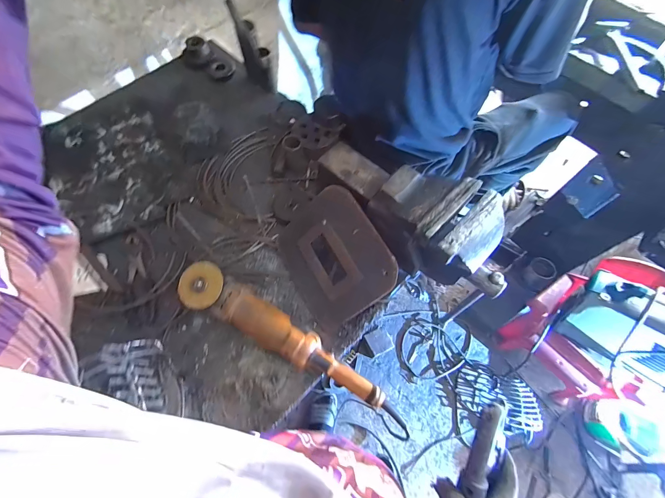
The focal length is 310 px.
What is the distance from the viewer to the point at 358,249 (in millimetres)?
528

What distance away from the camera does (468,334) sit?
141.2cm

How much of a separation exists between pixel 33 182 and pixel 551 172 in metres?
1.562

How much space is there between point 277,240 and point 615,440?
58.07 inches

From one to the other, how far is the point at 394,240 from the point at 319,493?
1.212 feet

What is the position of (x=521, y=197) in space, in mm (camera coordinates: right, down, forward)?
(725, -198, 1173)

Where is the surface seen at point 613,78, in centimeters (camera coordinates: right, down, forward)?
(64.9, -39.5, 70.9)

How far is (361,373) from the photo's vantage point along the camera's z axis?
1.317m

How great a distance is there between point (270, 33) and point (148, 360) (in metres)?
1.100

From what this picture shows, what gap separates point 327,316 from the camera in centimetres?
55.8

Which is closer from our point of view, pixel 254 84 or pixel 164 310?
pixel 164 310

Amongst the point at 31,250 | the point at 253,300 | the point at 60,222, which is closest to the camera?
the point at 31,250

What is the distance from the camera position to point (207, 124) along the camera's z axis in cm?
66.8

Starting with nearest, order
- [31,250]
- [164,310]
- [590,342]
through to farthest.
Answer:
[31,250] → [164,310] → [590,342]

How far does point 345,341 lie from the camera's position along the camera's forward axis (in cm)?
55.3

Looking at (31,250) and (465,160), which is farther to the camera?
(465,160)

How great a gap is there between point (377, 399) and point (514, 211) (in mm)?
1049

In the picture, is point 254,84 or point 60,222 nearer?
point 60,222

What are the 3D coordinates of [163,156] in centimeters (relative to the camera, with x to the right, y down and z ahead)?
(-39.5, -21.7, 71.8)

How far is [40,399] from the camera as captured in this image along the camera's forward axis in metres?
0.162

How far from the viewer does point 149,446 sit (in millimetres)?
180

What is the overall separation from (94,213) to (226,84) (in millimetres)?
463

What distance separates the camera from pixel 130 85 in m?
0.841
